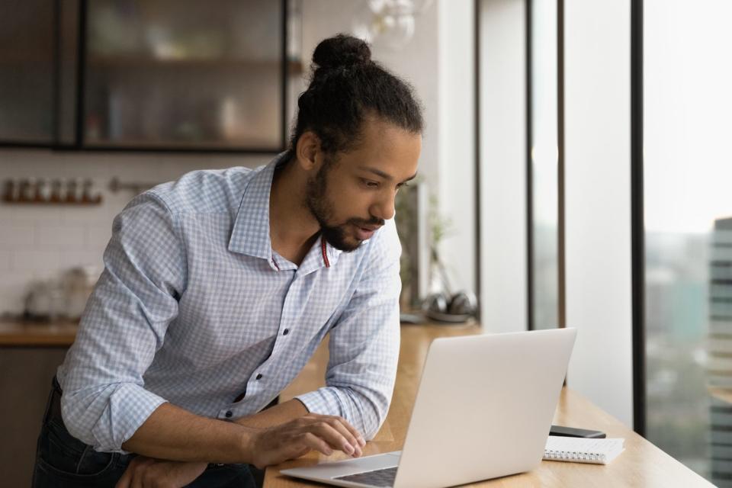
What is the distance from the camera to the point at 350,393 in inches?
61.6

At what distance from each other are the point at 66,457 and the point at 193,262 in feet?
1.63

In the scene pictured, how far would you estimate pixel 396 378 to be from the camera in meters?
2.39

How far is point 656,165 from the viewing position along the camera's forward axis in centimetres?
216

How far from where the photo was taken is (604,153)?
2.48m

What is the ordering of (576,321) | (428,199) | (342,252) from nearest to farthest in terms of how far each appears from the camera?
(342,252)
(576,321)
(428,199)

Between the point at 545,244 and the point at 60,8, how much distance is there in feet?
7.49

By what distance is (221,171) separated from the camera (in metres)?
1.67

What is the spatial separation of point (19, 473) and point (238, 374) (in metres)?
2.30

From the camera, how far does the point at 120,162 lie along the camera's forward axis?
4.09 m

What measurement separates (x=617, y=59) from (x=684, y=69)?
1.58 ft

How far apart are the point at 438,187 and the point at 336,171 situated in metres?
2.72

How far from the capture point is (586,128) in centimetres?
256

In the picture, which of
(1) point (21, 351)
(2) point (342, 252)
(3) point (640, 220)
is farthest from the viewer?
(1) point (21, 351)

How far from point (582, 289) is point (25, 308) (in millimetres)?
2629

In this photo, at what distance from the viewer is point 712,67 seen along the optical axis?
181 cm

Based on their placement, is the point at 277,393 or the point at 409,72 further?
the point at 409,72

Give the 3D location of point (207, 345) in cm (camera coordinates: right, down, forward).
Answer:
(-29, 19, 157)

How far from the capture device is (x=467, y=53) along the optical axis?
4.71m

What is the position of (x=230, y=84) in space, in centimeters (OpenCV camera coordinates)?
(-60, -71, 380)

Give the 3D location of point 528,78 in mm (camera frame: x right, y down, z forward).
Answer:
(687, -703, 3635)

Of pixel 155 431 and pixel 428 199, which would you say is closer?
pixel 155 431

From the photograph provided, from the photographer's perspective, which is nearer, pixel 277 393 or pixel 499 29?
pixel 277 393
